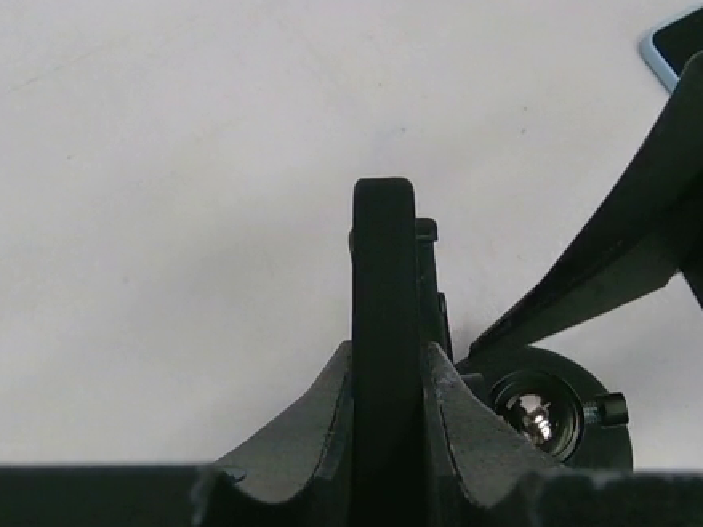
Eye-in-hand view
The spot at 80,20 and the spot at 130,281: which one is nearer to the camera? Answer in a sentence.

I'd say the spot at 130,281.

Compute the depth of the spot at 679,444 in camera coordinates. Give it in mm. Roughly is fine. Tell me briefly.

About 335 mm from the camera.

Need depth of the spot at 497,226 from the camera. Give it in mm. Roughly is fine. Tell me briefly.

About 373 mm.

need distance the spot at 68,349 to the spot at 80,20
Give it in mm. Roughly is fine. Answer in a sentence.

My estimate is 210 mm.

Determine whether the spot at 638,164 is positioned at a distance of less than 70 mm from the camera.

No.

